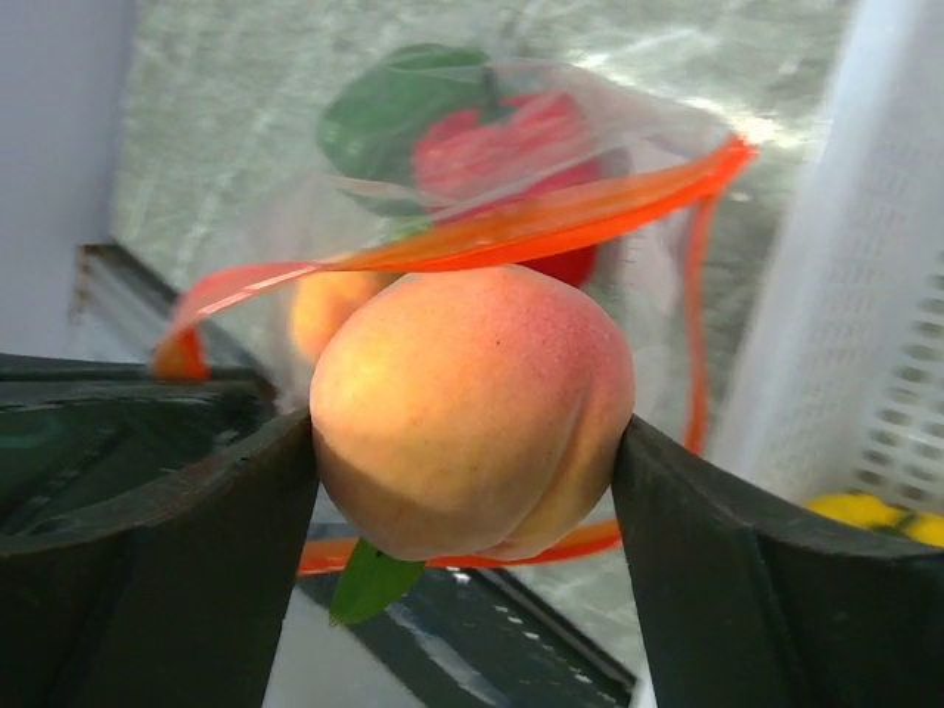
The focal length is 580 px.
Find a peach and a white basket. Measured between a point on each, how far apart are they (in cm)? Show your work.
Peach: pixel (474, 394), depth ~ 11.7 cm
White basket: pixel (834, 409), depth ~ 21.6 cm
Offset across the image ~ 13.5 cm
Depth offset = 21.6 - 11.7 = 9.9 cm
Total distance = sqrt(offset across the image**2 + depth offset**2) = sqrt(13.5**2 + 9.9**2) = 16.7 cm
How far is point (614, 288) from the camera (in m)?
0.29
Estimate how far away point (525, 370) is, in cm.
11.9
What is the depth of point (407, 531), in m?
0.12
